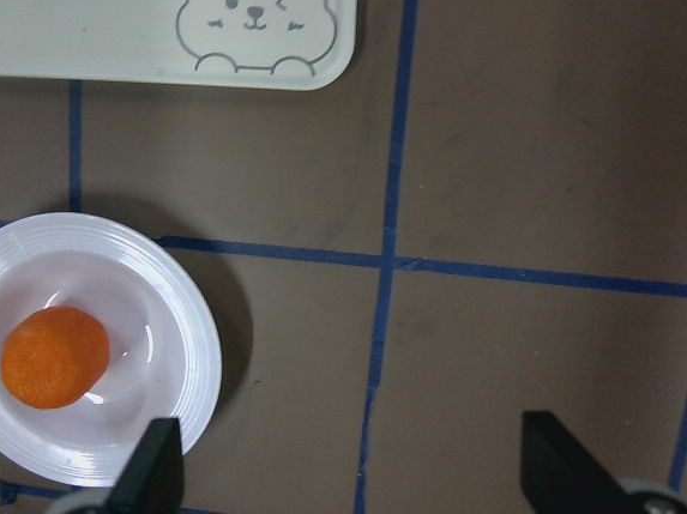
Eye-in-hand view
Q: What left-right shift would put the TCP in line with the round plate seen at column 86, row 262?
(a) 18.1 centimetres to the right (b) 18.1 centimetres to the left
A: (b)
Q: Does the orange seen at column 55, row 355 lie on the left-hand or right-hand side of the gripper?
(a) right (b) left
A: (b)
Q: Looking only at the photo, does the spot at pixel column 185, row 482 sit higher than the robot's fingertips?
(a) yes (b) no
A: (b)
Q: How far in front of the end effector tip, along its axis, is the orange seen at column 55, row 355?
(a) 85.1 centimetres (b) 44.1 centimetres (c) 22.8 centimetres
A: (c)
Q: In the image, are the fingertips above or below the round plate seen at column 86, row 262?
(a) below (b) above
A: (a)
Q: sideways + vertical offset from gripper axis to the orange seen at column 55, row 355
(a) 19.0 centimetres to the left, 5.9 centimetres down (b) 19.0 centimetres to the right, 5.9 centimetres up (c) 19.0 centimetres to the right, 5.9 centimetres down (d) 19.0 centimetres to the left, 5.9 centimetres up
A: (a)
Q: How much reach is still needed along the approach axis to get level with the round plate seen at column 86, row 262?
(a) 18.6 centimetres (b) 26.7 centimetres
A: (b)
